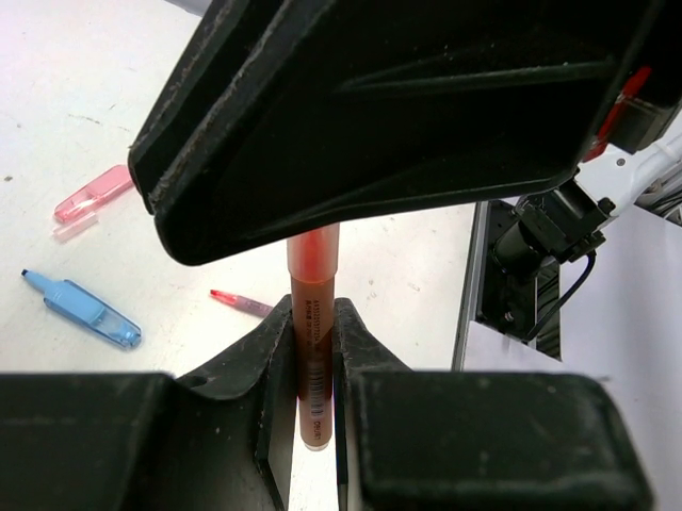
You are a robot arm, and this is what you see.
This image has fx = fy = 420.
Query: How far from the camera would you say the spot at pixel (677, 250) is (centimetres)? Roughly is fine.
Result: Approximately 65 cm
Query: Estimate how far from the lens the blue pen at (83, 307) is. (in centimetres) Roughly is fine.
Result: Approximately 35 cm
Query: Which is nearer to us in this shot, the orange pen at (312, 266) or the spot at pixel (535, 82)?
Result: The spot at pixel (535, 82)
